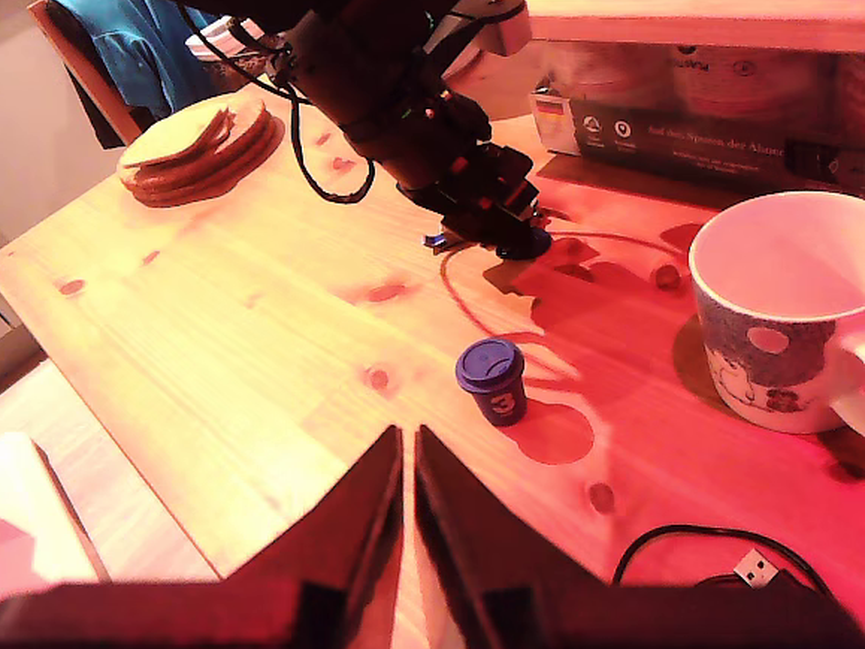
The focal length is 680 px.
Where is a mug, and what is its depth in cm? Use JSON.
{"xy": [777, 263], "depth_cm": 33.0}
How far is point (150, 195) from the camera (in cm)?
75.3
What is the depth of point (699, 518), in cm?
30.6
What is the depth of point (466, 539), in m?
0.09
